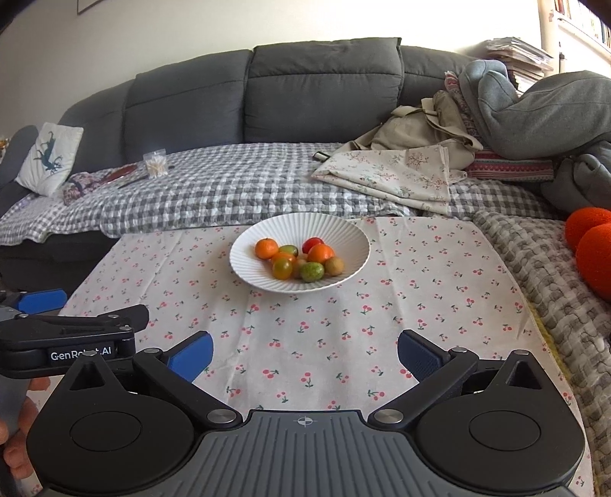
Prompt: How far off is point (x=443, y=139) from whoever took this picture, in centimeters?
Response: 65.5cm.

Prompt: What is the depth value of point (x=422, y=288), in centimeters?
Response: 39.5cm.

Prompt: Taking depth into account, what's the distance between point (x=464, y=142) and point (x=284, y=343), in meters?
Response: 0.620m.

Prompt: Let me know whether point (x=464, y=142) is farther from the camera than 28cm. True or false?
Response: True.

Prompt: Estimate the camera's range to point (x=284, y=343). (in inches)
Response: 13.2in.

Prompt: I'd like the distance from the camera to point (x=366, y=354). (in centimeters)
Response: 31.2cm.

